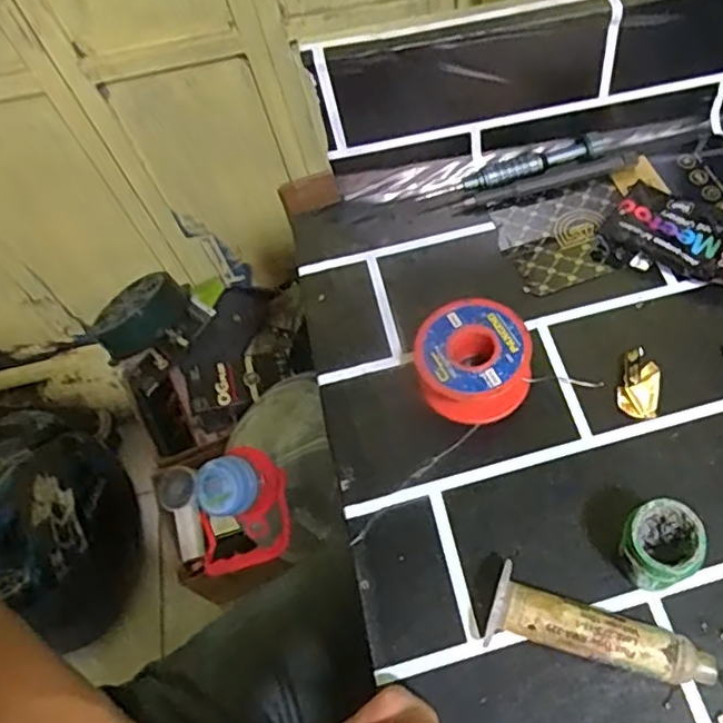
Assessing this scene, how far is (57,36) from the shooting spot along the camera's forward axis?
86.5 centimetres

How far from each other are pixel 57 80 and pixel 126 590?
0.72m

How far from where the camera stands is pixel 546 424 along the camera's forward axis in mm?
309

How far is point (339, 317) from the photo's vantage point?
36.0 centimetres

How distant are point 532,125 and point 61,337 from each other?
3.681 ft

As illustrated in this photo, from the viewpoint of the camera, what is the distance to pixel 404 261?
377mm

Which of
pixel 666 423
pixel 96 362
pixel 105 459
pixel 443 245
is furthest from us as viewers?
pixel 96 362

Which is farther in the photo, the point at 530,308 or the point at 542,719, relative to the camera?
the point at 530,308

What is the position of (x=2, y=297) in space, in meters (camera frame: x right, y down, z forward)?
(-0.573, -0.106, 1.230)

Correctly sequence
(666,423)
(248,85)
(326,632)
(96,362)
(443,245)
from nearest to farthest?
(666,423) < (443,245) < (326,632) < (248,85) < (96,362)

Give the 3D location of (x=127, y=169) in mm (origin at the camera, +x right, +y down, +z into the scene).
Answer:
(-330, -282, 1062)

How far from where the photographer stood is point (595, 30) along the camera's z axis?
333 millimetres

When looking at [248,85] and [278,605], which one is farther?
[248,85]

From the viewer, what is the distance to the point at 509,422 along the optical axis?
314 millimetres

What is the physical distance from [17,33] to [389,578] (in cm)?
83.3

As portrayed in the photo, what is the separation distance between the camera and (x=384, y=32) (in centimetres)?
32.9

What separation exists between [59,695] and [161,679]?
0.687ft

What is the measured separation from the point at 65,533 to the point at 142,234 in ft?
1.55

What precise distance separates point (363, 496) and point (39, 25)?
0.79 meters

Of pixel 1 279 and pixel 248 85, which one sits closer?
pixel 248 85

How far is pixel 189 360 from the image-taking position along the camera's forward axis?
1129mm

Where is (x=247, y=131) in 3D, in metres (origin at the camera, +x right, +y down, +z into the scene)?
(-0.158, -0.341, 1.044)

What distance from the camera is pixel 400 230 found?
383 millimetres
